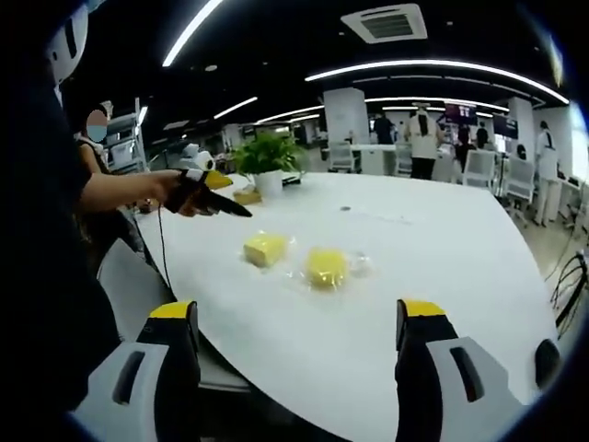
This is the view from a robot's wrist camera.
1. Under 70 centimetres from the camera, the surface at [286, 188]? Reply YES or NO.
NO
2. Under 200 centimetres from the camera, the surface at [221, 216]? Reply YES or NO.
YES
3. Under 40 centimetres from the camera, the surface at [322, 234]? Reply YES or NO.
NO
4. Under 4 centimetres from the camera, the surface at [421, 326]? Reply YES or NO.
NO
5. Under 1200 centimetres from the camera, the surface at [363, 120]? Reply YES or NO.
YES
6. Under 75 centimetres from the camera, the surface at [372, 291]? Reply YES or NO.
YES
